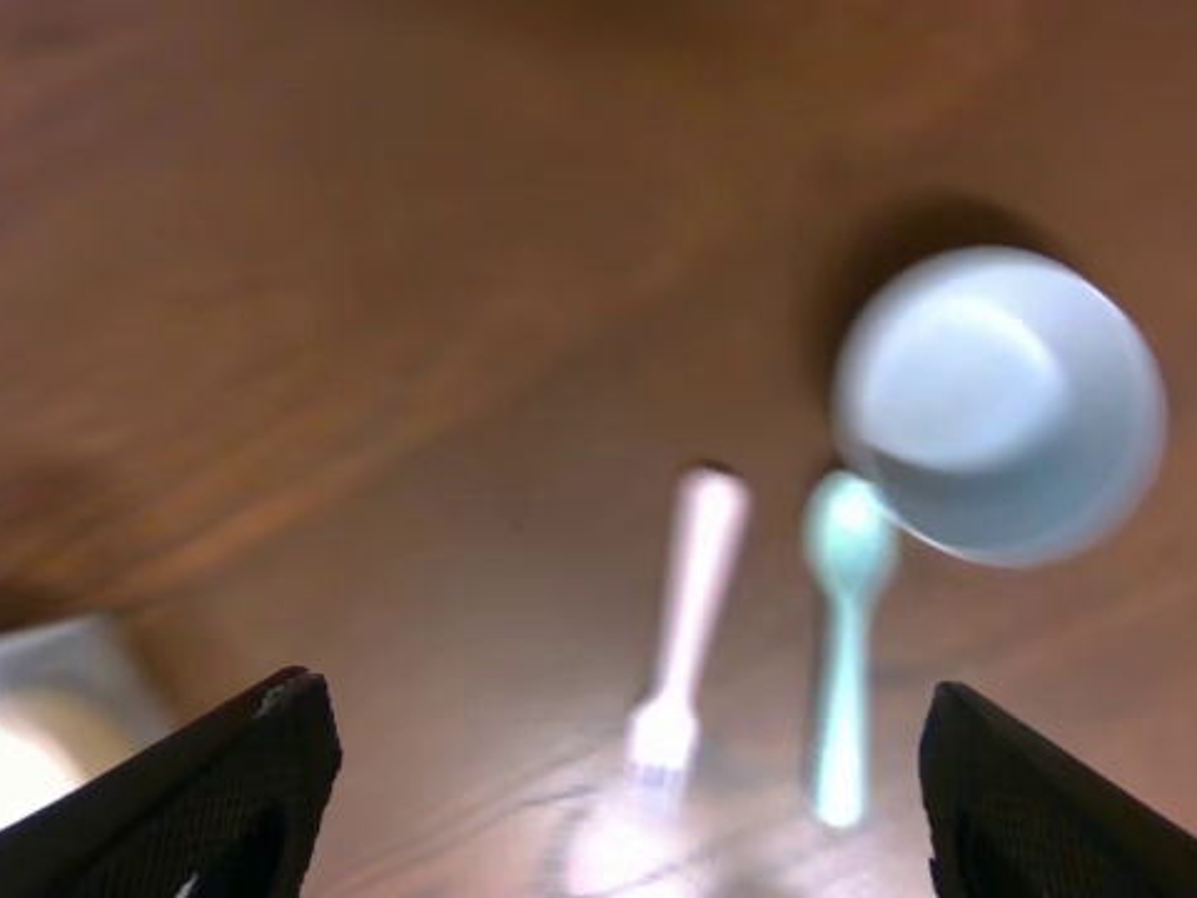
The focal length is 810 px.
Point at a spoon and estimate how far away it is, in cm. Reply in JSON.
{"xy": [854, 535], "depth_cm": 36.1}
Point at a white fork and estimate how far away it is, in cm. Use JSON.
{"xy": [714, 500], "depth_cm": 36.4}
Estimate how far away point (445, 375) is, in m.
0.370
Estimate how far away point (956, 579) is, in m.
0.365
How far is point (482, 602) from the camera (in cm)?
37.4
